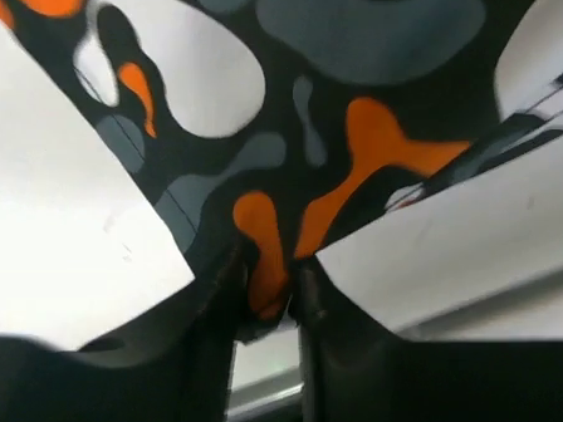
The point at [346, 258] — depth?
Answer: Close to 23.3 cm.
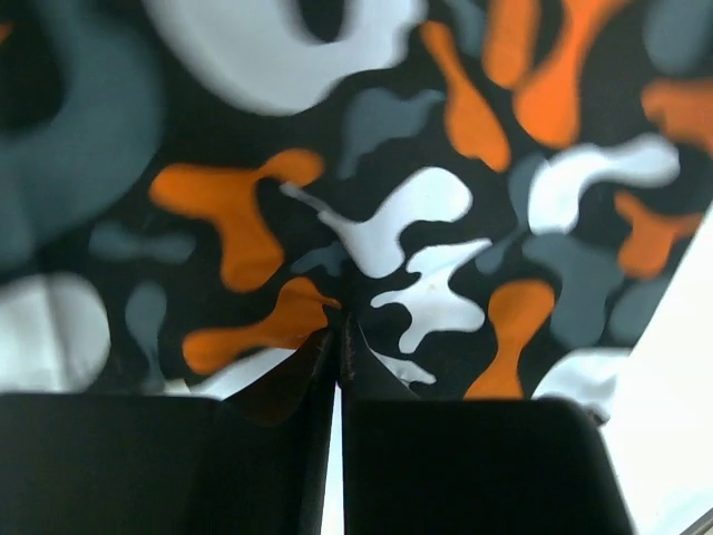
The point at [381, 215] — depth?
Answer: Close to 13.3 cm.
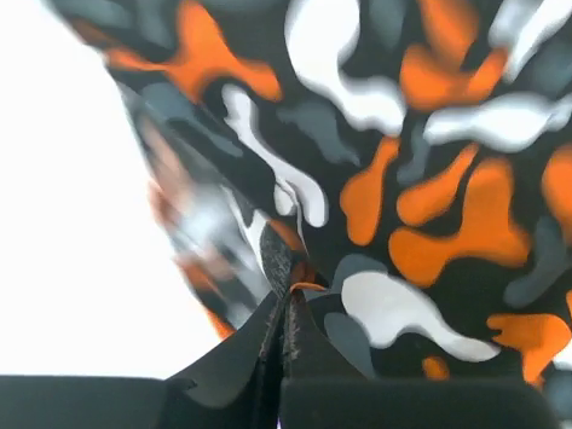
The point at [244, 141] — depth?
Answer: Close to 22.7 cm.
